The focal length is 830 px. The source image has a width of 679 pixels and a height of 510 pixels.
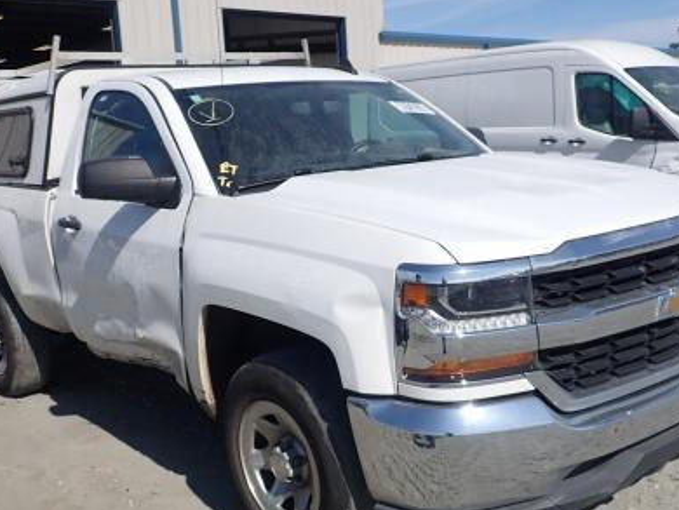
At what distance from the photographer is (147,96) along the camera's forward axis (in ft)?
13.2

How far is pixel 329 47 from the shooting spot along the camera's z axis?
61.7 feet

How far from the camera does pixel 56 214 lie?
450cm

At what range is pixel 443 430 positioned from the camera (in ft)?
8.34

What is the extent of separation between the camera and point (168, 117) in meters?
3.83

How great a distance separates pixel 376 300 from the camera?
8.83 feet

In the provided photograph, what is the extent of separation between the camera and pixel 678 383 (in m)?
3.01

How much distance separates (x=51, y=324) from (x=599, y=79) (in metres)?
6.82

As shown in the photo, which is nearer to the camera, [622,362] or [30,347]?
[622,362]

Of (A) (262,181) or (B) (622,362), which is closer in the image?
(B) (622,362)

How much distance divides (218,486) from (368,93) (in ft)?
7.19

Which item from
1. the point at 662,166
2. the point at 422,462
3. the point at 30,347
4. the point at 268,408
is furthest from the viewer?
the point at 662,166

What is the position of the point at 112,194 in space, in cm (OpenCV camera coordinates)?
(-96, -26, 353)

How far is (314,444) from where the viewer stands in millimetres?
2943

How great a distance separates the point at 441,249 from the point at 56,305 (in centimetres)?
278

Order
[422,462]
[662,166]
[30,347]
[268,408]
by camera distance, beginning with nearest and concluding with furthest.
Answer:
1. [422,462]
2. [268,408]
3. [30,347]
4. [662,166]

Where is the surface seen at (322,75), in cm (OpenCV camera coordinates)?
(-9, -98, 457)

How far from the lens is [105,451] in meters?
4.59

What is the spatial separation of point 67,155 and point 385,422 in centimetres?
272

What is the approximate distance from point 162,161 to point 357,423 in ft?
5.70

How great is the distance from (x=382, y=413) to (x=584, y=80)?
301 inches

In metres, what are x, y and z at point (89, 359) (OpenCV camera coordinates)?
(-1.88, 0.79, 6.26)

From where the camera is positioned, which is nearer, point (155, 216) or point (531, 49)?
point (155, 216)
